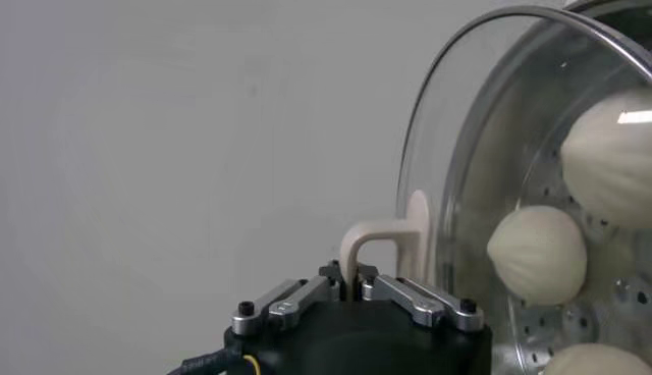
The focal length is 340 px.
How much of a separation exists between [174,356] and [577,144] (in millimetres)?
605

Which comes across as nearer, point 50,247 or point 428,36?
point 428,36

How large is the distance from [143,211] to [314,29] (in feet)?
1.243

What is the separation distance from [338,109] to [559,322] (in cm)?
36.7

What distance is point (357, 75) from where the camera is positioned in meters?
0.493

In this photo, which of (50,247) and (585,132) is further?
(50,247)

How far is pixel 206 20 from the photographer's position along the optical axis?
490 mm

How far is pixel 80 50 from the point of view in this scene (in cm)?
49.9

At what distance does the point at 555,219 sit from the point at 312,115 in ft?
1.131

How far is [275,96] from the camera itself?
19.62 inches

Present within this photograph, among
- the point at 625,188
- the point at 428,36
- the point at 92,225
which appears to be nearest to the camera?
the point at 625,188

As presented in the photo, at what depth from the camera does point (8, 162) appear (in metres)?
0.518

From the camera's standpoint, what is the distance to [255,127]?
0.504 metres

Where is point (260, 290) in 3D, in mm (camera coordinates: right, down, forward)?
(-104, 154, 529)

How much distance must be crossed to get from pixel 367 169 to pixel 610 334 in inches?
13.46

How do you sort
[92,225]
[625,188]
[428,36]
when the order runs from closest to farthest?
[625,188] → [428,36] → [92,225]

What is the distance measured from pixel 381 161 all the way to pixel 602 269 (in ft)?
1.040

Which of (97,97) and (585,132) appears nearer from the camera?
(585,132)

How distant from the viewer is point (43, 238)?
1.734 feet

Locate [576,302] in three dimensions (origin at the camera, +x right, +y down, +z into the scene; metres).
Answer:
(0.181, 0.079, 0.241)

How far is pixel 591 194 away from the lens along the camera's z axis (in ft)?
0.602

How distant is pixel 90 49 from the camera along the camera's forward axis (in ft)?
1.635

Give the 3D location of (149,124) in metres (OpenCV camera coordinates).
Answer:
(-0.269, -0.103, 0.507)
